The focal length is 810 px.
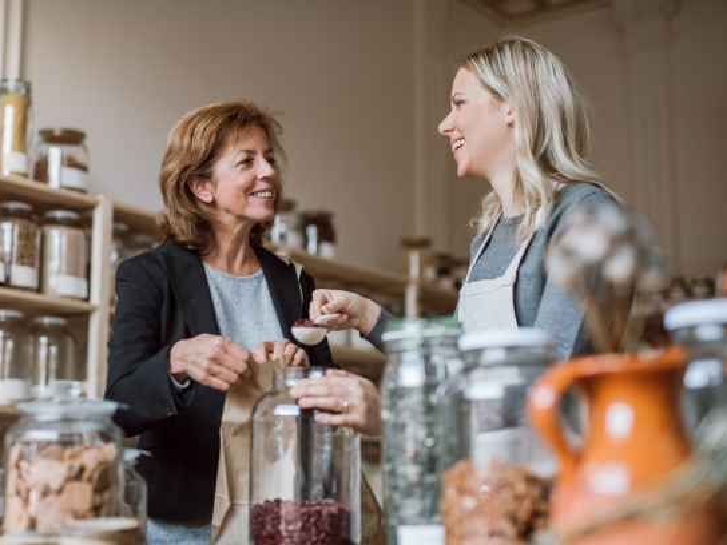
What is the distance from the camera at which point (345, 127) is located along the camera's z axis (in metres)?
4.32

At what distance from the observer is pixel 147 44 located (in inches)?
132

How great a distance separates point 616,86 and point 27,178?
12.6 ft

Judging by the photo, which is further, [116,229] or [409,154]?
[409,154]

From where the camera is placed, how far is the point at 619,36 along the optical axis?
5.18m

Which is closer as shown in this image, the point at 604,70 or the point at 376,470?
the point at 376,470

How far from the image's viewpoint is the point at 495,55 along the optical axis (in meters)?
1.55

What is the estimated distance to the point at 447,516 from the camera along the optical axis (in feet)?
2.51

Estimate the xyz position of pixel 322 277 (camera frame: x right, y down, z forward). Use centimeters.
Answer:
(-19, 2, 376)

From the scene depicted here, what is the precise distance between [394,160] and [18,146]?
2478 mm

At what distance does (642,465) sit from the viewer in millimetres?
547

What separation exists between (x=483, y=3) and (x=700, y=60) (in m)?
1.45

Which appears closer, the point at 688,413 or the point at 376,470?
the point at 688,413

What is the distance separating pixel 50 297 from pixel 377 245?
2218mm

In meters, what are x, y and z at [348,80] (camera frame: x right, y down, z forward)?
(-0.08, -1.03, 4.37)

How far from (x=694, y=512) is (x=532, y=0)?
17.7 ft

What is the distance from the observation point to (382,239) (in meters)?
4.47

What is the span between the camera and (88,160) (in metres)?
2.97

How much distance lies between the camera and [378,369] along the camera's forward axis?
404 cm

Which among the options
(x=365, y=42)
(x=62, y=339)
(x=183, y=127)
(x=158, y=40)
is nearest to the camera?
(x=183, y=127)

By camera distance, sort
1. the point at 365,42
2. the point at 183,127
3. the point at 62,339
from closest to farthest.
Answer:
the point at 183,127
the point at 62,339
the point at 365,42

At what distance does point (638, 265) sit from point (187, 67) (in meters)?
3.17

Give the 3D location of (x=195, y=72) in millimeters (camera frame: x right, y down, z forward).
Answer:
(-730, -869, 3527)
